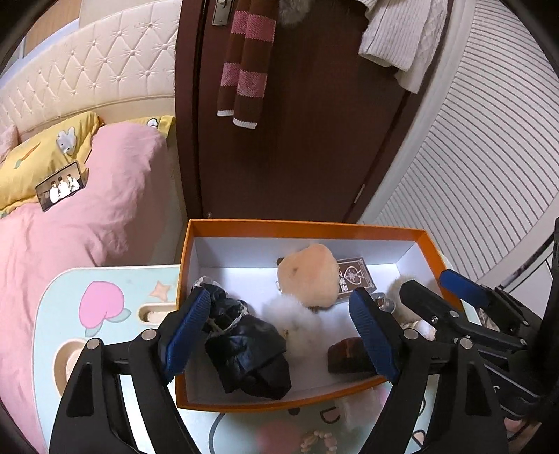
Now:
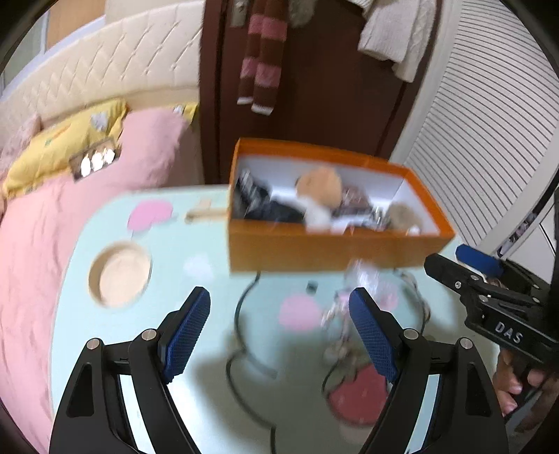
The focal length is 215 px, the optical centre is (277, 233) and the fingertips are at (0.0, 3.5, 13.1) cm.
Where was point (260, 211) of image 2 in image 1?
[226, 338]
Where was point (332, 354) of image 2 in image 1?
out of view
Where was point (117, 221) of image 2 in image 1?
[70, 307]
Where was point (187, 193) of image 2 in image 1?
[142, 273]
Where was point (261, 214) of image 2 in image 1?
[228, 344]
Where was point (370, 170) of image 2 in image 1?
[374, 239]
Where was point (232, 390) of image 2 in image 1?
out of view
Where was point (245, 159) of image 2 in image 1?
[204, 242]
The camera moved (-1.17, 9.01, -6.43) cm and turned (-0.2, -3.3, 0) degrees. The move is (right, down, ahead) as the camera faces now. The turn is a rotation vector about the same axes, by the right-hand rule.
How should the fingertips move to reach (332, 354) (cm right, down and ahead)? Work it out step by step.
Same point in image 1: out of view, so can't triangulate
Depth ≈ 14.4 cm
Right of the camera ≈ 4.2 cm
Down from the camera ≈ 9.4 cm
From the fingertips = (right, down, depth) − fingertips = (4.2, 9.4, 14.4) − (0.0, 3.5, 13.1) = (4.2, 5.9, 1.3) cm
Would closing now pinch that exact spot? no
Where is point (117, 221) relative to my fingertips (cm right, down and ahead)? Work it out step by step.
Same point in image 1: (70, 307)
Lens distortion: too large to triangulate
Depth ≈ 20.6 cm
Right of the camera ≈ -19.3 cm
Down from the camera ≈ -1.4 cm
From the fingertips = (right, down, depth) − fingertips = (-19.3, -1.4, 20.6) − (0.0, 3.5, 13.1) = (-19.3, -4.9, 7.5) cm
Would closing now pinch that exact spot? no
